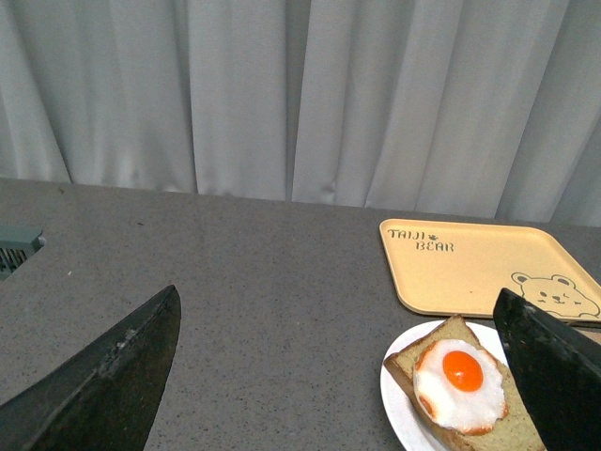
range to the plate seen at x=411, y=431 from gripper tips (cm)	31
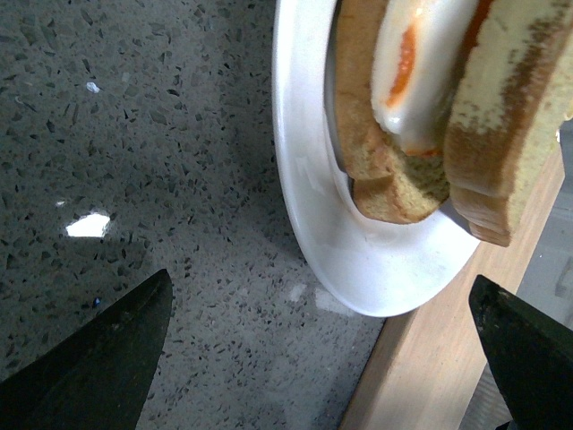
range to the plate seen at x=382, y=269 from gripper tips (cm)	6
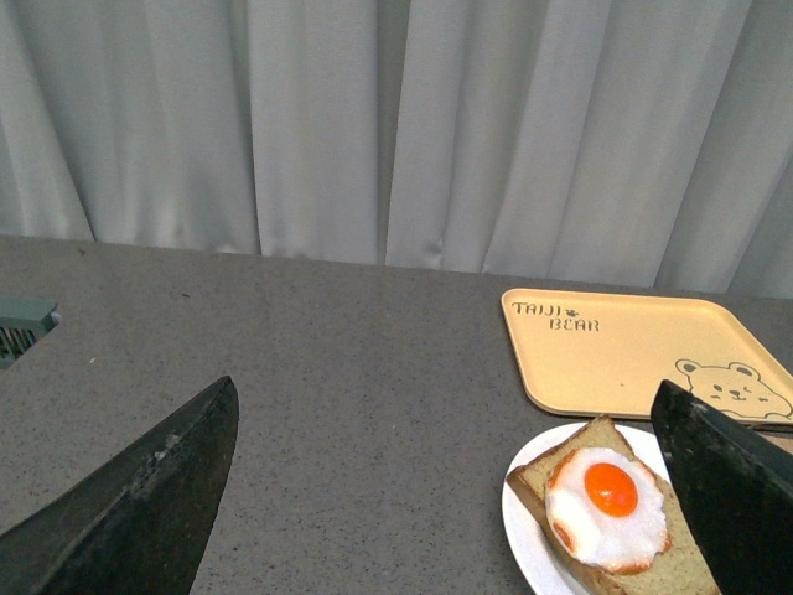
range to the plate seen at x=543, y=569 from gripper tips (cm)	31
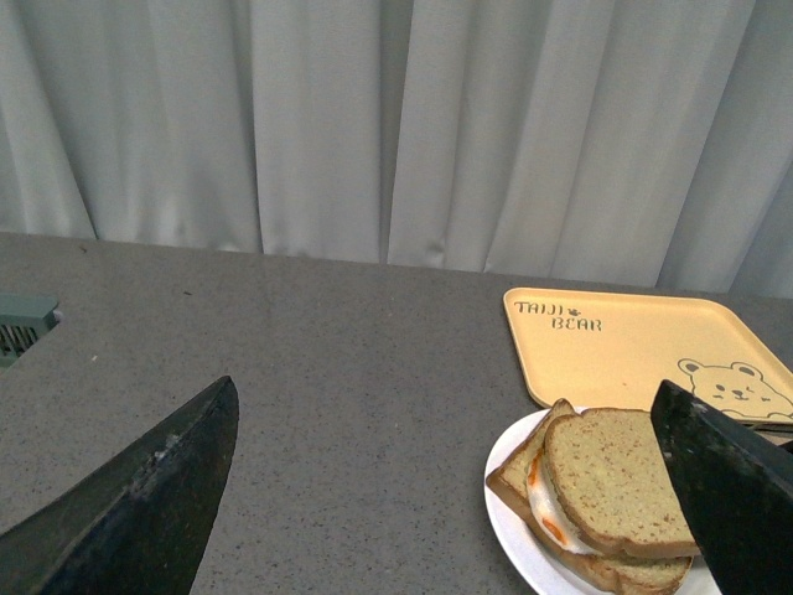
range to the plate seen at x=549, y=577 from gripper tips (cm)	30
